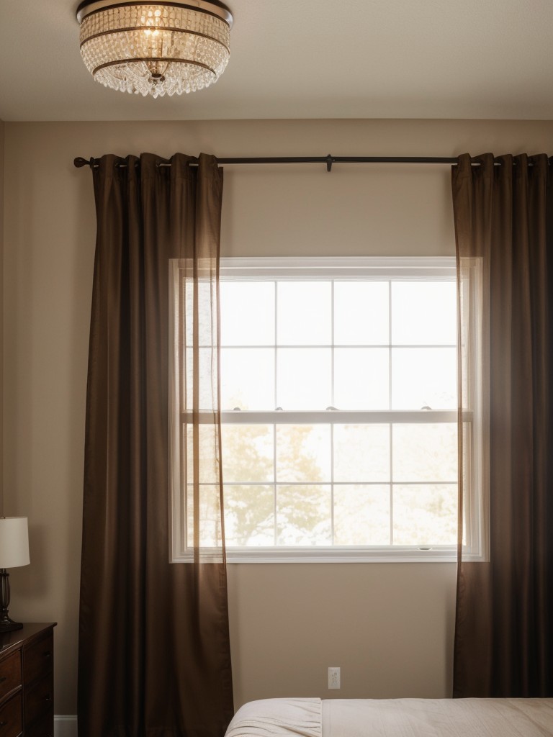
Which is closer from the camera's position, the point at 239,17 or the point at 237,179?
the point at 239,17

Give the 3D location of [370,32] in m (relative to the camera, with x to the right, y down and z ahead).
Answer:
(0.36, -1.30, 2.63)

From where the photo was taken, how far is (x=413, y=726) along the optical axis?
7.16ft

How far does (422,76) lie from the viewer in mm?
3000

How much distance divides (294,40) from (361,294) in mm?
1286

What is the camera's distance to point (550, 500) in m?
3.29

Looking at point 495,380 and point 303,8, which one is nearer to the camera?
point 303,8

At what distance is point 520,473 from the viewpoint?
3.26m

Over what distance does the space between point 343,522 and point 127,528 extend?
3.50 ft

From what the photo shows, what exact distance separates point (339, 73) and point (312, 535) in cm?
218

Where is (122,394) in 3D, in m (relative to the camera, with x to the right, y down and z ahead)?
(-0.75, 0.12, 3.31)

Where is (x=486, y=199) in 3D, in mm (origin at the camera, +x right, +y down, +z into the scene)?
(1029, -828, 3344)

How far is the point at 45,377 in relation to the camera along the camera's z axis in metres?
3.43

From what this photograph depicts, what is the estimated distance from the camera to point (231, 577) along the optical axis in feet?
11.0

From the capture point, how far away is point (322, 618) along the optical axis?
333 centimetres

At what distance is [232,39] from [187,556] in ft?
7.60

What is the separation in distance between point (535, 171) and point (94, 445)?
254 cm

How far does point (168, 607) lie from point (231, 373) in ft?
3.86

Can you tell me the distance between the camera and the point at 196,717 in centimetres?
319

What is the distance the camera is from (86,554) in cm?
324
